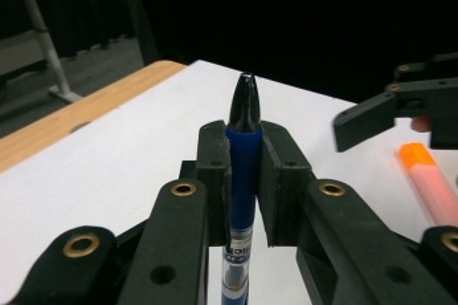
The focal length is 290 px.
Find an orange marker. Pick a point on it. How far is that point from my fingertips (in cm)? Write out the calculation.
Where the fingertips would meet: at (245, 164), depth: about 11.2 cm
Orange marker: at (446, 208), depth: about 25.7 cm
Forward = object depth - fingertip depth = 25.7 - 11.2 = 14.5 cm
Right of the fingertips: about 19.5 cm
Down from the fingertips: about 4.2 cm
Distance = sqrt(forward^2 + right^2 + down^2) = sqrt(14.5^2 + 19.5^2 + 4.2^2) = 24.7 cm
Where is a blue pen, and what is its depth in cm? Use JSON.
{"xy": [244, 131], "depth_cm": 9.6}
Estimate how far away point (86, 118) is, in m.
0.425
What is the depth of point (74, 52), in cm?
211.3
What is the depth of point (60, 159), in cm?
32.9
